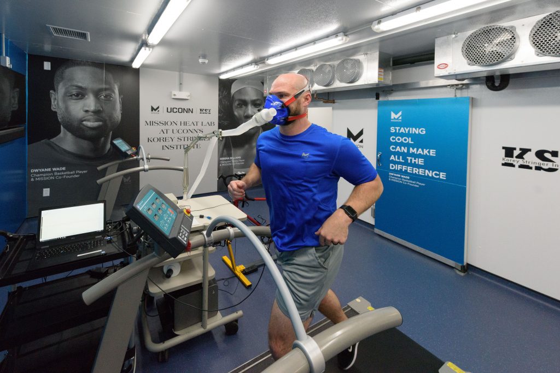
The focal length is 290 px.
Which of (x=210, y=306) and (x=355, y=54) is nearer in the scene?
(x=210, y=306)

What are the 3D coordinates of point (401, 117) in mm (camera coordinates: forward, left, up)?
(3871, -1608, 918)

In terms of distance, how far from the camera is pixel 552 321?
248cm

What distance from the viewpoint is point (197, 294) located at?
2.21m

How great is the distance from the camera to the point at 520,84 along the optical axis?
9.26 feet

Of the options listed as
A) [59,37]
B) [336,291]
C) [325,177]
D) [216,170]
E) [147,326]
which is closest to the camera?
[325,177]

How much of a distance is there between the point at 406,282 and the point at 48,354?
3012mm

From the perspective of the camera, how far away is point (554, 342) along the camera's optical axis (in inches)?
88.4

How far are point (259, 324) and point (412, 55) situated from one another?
3741 millimetres

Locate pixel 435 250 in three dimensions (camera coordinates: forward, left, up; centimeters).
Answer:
(358, -189, -79)

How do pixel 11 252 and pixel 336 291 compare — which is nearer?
pixel 11 252

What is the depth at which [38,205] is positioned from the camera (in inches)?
187

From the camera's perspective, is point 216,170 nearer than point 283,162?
No

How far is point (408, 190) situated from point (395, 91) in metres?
1.38

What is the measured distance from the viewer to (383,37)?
10.4 feet

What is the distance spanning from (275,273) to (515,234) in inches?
128

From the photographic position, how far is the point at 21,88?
3.73 m

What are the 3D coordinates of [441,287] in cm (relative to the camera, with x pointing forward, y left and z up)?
(300, -165, -104)

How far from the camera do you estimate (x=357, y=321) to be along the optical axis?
788 mm

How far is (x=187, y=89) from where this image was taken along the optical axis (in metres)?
5.92

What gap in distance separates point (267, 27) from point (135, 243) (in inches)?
96.4

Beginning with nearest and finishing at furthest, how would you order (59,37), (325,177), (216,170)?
(325,177)
(59,37)
(216,170)

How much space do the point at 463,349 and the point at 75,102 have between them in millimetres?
6066
